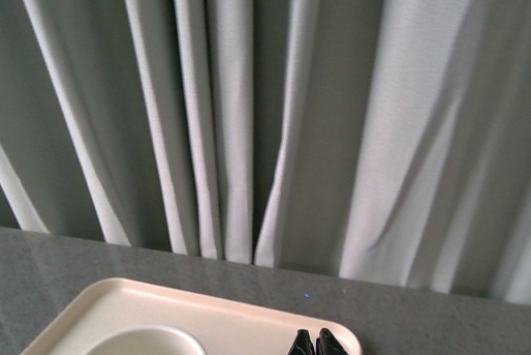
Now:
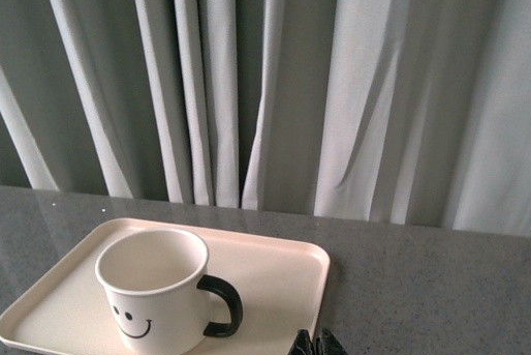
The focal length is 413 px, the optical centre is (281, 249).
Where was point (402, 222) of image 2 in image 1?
[445, 289]
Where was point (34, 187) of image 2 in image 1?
[22, 228]
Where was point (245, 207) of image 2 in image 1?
[259, 263]
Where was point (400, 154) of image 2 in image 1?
[449, 216]
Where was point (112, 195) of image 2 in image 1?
[107, 241]
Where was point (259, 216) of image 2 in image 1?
[275, 277]
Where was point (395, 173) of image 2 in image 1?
[441, 237]
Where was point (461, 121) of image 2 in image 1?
[527, 179]
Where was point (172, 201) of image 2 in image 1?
[175, 252]
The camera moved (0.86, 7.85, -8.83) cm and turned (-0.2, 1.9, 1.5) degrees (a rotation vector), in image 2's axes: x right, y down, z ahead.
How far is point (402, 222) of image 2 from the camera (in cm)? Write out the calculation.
In image 1: (445, 289)
Lens distortion: small
With the camera's turn undone = (445, 289) rotated by (0.2, -1.9, -1.5) degrees = (430, 283)
Disparity in y = 283 - 222 = 61 px
Pixels from centre = 283 - 249 = 34 px
Depth = (focal length * move down - pixels from centre * move ahead) / disparity = (413 * 7.85 - 34 * (-8.83)) / 61 = (3242.05 - (-300.22)) / 61 = 3542.27 / 61 = 58.1 cm
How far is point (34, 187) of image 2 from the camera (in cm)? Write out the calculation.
In image 1: (22, 228)
Lens distortion: small
With the camera's turn undone = (22, 228) rotated by (0.2, -1.9, -1.5) degrees = (2, 233)
Disparity in y = 233 - 187 = 46 px
Pixels from centre = 233 - 249 = -16 px
Depth = (focal length * move down - pixels from centre * move ahead) / disparity = (413 * 7.85 - (-16) * (-8.83)) / 46 = (3242.05 - 141.28) / 46 = 3100.77 / 46 = 67.4 cm
